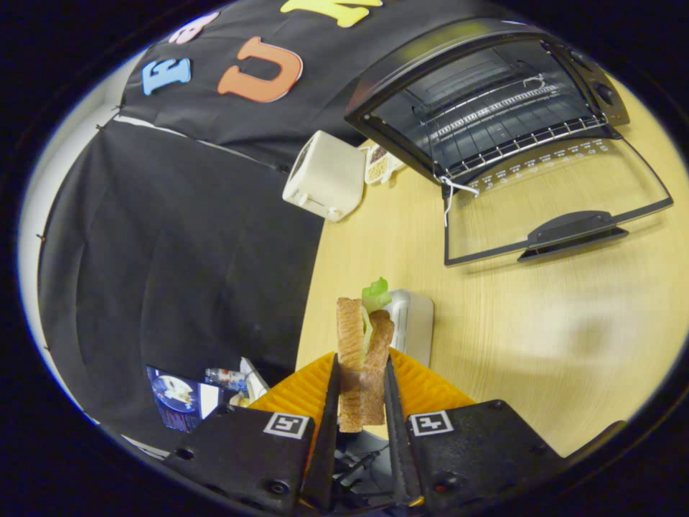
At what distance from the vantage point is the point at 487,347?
0.620 feet

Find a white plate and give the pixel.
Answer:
[415,319]

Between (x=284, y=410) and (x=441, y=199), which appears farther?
(x=441, y=199)

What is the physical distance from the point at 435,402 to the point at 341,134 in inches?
34.29

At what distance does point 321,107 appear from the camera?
2.007 ft

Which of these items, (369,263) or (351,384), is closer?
(351,384)

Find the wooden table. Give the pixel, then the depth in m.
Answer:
(543, 323), 0.149 m

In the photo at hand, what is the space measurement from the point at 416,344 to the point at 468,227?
0.598 ft

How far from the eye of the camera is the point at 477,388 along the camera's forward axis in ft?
0.567

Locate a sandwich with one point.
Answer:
(364, 337)

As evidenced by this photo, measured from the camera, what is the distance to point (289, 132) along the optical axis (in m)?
0.724

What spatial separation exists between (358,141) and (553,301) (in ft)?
2.688

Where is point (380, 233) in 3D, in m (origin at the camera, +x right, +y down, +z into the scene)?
(0.066, -0.055, 0.430)

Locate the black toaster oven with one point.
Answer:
(493, 100)

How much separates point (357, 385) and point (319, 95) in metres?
0.831

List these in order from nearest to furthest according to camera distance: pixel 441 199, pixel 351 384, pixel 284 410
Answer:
pixel 284 410 → pixel 351 384 → pixel 441 199

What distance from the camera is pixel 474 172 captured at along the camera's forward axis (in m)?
0.266

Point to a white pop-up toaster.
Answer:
(326,176)

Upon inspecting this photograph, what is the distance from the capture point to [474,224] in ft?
0.872

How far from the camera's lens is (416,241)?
0.345 metres

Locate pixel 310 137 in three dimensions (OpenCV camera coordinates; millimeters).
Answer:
(-136, -516, 745)

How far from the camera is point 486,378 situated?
17.1 centimetres
